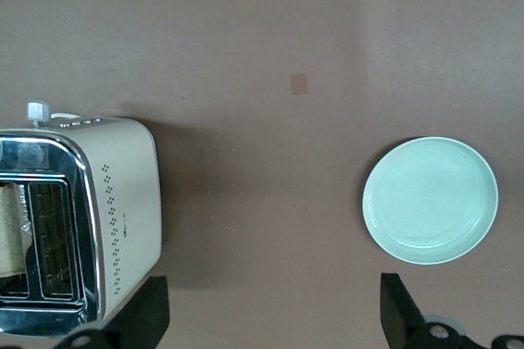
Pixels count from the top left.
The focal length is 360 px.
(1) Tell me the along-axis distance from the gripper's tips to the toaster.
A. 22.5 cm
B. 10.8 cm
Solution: A. 22.5 cm
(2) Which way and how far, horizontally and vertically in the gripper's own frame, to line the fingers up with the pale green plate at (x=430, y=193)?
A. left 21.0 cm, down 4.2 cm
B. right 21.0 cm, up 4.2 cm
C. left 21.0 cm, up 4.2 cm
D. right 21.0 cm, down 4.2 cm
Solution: D. right 21.0 cm, down 4.2 cm
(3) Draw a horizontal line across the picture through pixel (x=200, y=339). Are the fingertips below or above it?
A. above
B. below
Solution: A. above
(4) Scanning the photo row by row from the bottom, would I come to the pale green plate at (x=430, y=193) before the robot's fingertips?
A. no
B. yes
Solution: A. no
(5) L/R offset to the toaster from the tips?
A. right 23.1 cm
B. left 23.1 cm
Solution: B. left 23.1 cm
